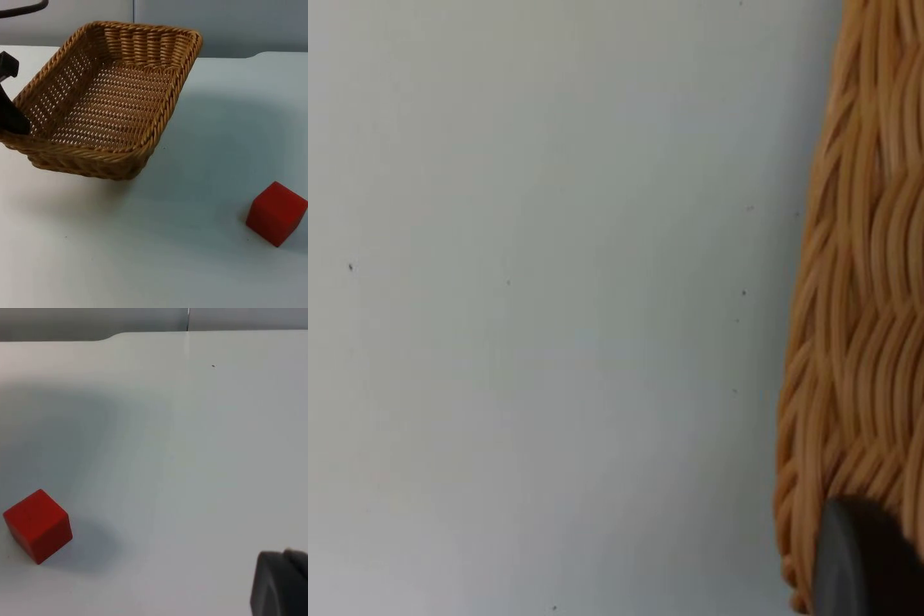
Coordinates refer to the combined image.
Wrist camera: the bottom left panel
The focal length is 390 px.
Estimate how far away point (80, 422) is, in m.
0.594
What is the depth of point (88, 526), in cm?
47.3
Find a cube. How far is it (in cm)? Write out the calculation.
Position in the image: (38, 525)
Edge pixels: (21, 500), (59, 549)
Size in the image = √((59 − 21)² + (549 − 500)²) = 62 px
Actual size ≈ 7.0 cm
Depth = focal length × actual size / size in the image = 390 × 7.0 / 62 = 44.0 cm
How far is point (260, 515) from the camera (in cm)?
48.3
